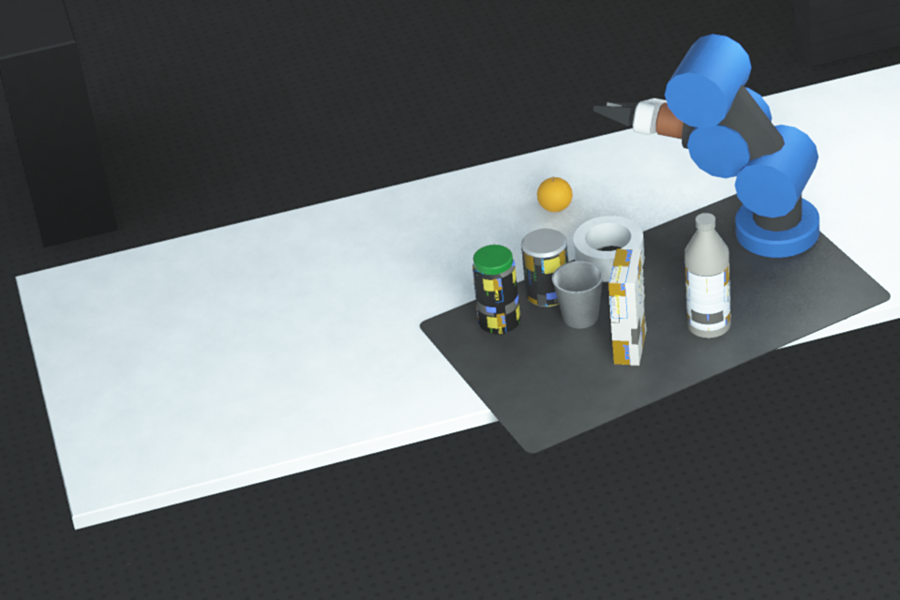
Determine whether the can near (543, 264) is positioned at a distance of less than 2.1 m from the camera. No.
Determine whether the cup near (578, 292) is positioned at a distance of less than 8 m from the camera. Yes.
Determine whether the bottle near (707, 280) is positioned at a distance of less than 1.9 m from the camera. No.
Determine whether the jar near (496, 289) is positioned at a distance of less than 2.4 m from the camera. No.
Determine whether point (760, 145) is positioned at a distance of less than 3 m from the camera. No.
